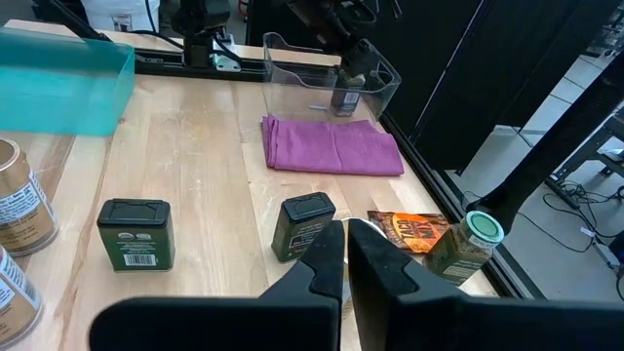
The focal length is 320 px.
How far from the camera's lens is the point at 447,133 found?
1870 mm

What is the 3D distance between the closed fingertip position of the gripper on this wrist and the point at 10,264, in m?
0.282

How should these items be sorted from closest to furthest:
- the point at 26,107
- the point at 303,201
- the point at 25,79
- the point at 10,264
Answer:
the point at 10,264, the point at 303,201, the point at 26,107, the point at 25,79

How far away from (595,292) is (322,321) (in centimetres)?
230.6

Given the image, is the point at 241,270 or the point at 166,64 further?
the point at 166,64

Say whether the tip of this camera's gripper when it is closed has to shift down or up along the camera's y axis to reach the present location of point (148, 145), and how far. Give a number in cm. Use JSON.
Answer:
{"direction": "up", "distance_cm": 6.7}

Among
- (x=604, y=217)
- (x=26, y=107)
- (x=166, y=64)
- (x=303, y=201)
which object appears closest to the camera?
(x=303, y=201)

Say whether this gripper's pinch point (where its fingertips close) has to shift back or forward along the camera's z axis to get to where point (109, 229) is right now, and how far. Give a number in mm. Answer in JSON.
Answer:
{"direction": "forward", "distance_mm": 174}

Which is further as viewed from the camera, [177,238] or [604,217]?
[604,217]

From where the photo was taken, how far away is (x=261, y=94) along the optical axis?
656mm

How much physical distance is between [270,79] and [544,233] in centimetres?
211.9

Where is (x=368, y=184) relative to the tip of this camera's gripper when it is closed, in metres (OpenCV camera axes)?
(0.081, -0.007, 0.416)

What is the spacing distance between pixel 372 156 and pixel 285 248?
267 mm

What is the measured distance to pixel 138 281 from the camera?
12.93 inches

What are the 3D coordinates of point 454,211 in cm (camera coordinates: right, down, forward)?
(22.6, 5.3, 50.1)

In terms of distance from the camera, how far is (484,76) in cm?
161.3

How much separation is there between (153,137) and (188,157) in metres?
0.069

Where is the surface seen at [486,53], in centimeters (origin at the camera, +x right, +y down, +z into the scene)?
(83.4, -60.3, 151.0)

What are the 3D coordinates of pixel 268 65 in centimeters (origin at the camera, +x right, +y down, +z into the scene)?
(-7.9, -19.8, 55.6)

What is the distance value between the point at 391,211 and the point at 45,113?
1.680ft

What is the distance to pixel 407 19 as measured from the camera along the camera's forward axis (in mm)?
1325

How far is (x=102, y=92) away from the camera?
0.536 meters

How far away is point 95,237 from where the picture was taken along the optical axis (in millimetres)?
351

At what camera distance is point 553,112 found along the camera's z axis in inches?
128.76

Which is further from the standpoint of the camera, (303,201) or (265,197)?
(265,197)

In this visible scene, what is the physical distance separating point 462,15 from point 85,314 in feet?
5.221

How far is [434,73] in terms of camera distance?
1538mm
